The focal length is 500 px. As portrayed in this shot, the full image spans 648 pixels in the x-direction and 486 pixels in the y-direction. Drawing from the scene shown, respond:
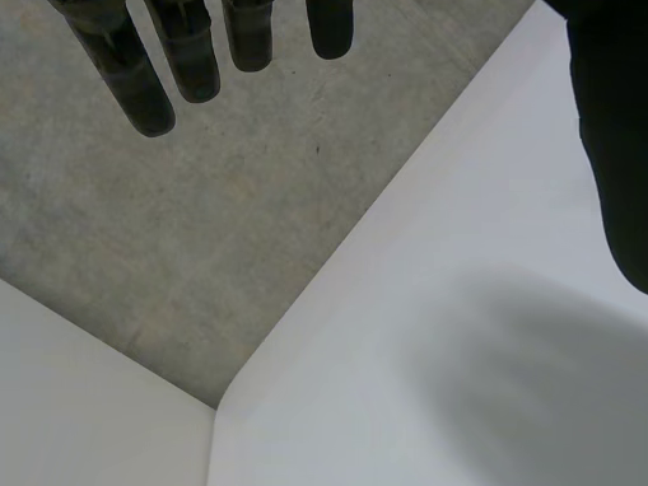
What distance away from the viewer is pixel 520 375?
10.02 inches

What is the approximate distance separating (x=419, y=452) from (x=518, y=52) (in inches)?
18.87

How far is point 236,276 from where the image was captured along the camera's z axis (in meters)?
0.655

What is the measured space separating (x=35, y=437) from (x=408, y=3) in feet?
1.995

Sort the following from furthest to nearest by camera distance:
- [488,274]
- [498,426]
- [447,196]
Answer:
[447,196], [488,274], [498,426]

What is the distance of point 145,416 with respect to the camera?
562 mm

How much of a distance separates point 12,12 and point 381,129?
0.435m

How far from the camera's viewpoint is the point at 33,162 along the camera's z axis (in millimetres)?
595

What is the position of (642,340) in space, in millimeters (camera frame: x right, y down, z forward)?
(137, 42, 208)

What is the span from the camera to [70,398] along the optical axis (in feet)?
1.663

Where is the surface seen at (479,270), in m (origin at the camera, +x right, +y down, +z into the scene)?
(0.114, 0.020, 0.363)

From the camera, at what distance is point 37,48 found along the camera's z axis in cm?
56.9

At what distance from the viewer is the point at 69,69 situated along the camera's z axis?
1.894 ft

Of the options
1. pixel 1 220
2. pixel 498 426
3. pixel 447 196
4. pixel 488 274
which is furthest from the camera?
pixel 1 220

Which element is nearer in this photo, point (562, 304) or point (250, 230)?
point (562, 304)

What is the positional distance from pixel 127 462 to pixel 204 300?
0.223m

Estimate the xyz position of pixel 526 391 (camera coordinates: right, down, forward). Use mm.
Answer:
(100, 74, 242)

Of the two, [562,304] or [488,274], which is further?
[488,274]

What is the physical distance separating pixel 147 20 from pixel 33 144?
194 mm

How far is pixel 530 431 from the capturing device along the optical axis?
0.222 metres

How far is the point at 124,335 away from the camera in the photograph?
0.652 metres

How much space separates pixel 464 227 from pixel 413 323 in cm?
9.9

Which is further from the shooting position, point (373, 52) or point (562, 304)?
point (373, 52)
